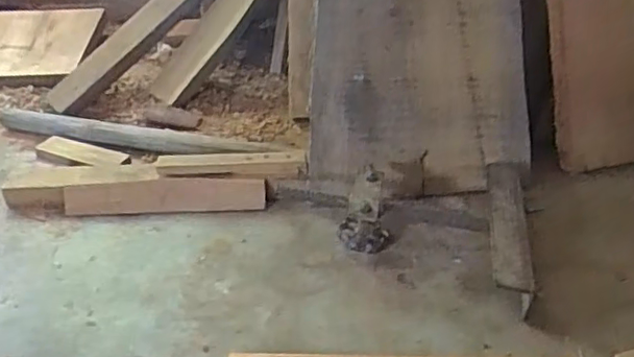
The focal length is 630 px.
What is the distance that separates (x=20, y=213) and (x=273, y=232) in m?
0.422

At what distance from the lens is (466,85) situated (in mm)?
968

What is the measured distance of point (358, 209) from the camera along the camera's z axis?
0.845 metres

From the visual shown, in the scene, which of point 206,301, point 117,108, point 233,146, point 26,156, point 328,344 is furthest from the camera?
point 117,108

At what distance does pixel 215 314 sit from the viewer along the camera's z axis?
2.647ft

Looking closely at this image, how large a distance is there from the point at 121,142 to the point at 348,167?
45.3 centimetres

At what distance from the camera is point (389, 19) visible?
93.9 centimetres

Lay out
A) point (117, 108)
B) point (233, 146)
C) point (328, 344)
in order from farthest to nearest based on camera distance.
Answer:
1. point (117, 108)
2. point (233, 146)
3. point (328, 344)

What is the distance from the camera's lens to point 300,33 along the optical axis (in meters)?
1.199

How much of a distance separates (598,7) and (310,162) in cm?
51.7

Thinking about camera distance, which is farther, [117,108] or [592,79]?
[117,108]

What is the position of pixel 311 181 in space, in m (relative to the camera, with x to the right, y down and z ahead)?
(-0.009, 0.004, 0.977)

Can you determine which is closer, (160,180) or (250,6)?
(160,180)

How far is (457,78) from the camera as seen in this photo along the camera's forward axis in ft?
3.159

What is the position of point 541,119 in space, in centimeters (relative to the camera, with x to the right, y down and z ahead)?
(35.1, -9.2, 98.9)

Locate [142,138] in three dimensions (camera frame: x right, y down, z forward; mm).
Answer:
(-317, -73, 1150)

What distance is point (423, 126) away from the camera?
3.192ft

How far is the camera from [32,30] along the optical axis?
4.907ft

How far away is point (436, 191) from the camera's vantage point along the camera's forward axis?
98.1 centimetres

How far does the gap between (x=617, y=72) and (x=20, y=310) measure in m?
0.962

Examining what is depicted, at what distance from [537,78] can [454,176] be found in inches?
7.97

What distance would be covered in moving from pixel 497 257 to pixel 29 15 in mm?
1299
